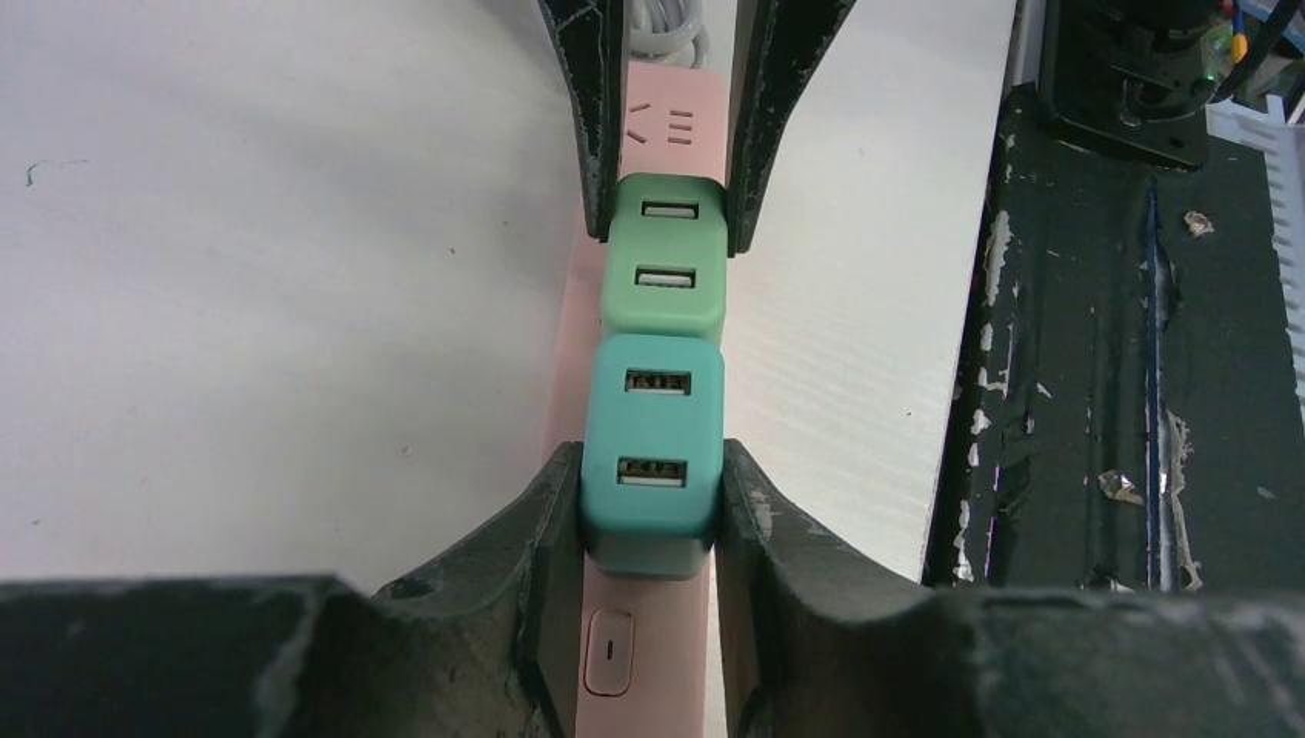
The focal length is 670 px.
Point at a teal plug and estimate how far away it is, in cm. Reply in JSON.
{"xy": [654, 434], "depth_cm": 12.0}
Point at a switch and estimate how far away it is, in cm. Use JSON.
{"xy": [610, 649], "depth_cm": 14.5}
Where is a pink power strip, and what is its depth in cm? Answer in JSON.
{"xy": [645, 615], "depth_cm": 14.9}
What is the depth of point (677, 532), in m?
0.114
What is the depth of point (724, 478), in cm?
11.8
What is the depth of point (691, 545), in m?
0.118
